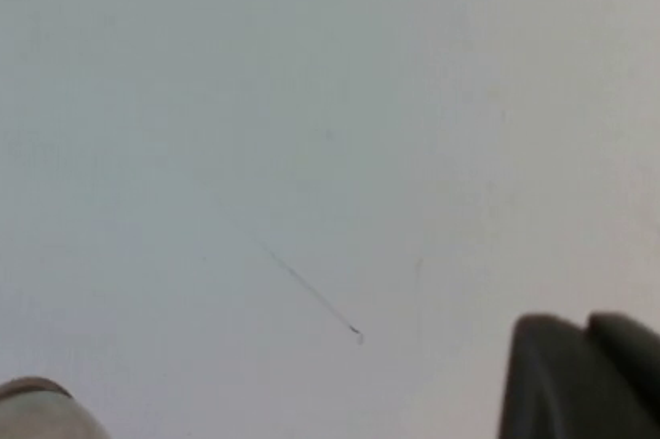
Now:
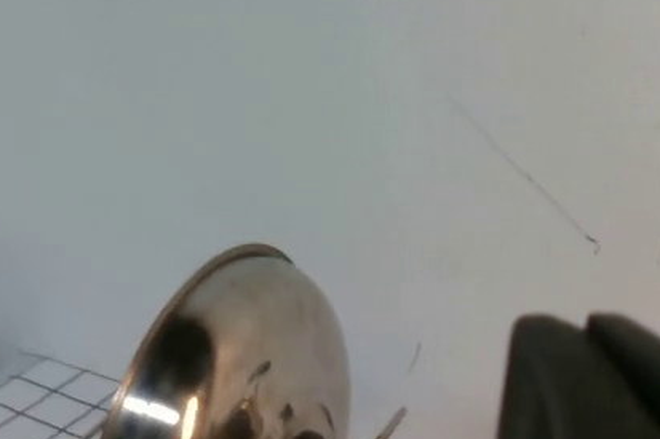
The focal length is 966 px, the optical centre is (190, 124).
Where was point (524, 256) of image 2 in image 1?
[296, 350]
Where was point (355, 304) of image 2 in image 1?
[139, 409]
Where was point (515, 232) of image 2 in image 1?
[285, 327]
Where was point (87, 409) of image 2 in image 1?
out of view
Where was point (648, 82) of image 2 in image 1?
[391, 179]
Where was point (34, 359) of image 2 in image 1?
out of view
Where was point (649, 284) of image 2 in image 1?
[410, 371]
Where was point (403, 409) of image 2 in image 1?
out of view
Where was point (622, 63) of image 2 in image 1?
[366, 161]
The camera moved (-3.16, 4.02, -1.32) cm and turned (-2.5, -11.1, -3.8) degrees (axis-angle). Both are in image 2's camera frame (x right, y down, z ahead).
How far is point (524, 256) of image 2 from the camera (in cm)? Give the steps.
Same point in image 1: (296, 350)
Lens distortion: small
Corrected for the turn = (296, 350) rotated by (2.5, 11.1, 3.8) degrees = (475, 327)
Shift in y = 327 − 256 = 71 px
Pixels from centre = 327 − 124 = 203 px
Depth = (focal length × move down − pixels from centre × move ahead) / shift = (966 × 4.02 − 203 × (-1.32)) / 71 = (3883.32 − (-267.96)) / 71 = 4151.28 / 71 = 58.5 cm
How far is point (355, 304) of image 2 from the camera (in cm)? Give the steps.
Same point in image 1: (139, 409)
Lens distortion: small
Corrected for the turn = (139, 409) rotated by (2.5, 11.1, 3.8) degrees = (309, 368)
Shift in y = 368 − 304 = 64 px
Pixels from centre = 368 − 124 = 244 px
Depth = (focal length × move down − pixels from centre × move ahead) / shift = (966 × 4.02 − 244 × (-1.32)) / 64 = (3883.32 − (-322.08)) / 64 = 4205.4 / 64 = 65.7 cm
